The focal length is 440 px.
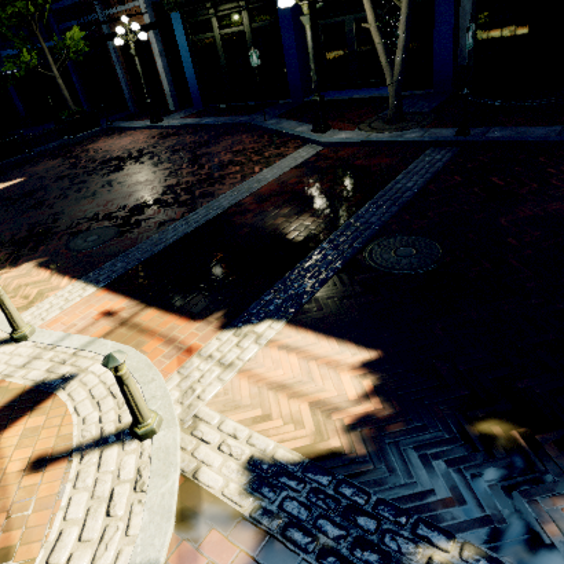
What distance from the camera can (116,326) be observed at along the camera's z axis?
547 centimetres

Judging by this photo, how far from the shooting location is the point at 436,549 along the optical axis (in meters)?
2.74

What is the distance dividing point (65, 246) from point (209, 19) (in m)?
12.2

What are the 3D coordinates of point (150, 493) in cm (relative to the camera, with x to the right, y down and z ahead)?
(-101, 162, 333)

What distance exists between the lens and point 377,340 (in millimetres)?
4469

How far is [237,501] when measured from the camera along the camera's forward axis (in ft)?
10.5

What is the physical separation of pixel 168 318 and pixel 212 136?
9903 millimetres

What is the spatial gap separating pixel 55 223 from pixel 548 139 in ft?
32.2

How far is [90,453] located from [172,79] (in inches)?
752

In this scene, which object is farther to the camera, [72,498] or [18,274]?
[18,274]

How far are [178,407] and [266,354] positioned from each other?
1031mm

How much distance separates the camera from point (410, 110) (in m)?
11.6

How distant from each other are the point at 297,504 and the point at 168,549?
94 cm

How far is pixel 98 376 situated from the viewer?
4649 millimetres

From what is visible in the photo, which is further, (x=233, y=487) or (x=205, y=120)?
(x=205, y=120)

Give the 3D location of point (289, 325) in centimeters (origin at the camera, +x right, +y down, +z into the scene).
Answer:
(8, 48, 492)

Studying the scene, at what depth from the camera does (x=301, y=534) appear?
294 centimetres

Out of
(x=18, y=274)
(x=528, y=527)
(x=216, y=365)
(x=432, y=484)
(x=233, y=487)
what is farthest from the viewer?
(x=18, y=274)

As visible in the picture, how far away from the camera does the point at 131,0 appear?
18025mm

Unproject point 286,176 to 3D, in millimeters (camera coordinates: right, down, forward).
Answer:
(83, -2208, 9260)

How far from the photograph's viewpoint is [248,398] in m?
4.08

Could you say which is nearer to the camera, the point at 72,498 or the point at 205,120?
the point at 72,498

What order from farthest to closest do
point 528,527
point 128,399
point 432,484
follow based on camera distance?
point 128,399 > point 432,484 > point 528,527
